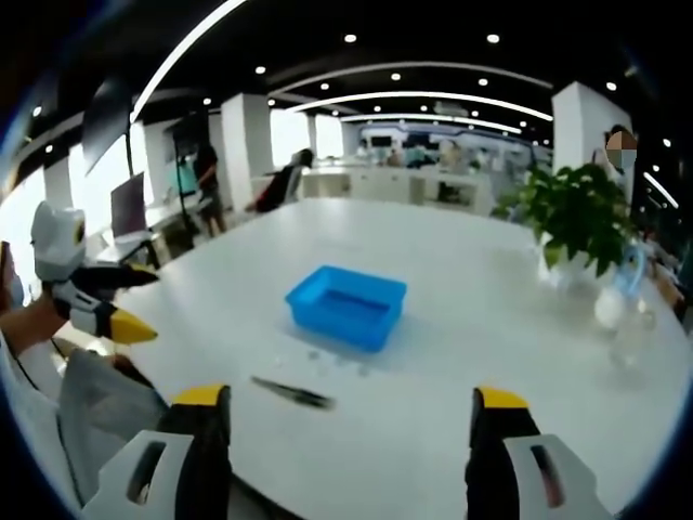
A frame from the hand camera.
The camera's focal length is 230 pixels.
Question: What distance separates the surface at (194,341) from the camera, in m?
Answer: 0.333 m

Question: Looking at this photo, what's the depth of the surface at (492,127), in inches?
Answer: 138.9 in

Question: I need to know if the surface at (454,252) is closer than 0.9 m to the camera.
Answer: yep

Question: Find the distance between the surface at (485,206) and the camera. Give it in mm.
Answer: 1982 mm

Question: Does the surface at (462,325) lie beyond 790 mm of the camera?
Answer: nope

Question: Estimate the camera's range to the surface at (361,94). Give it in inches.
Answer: 133.9 in

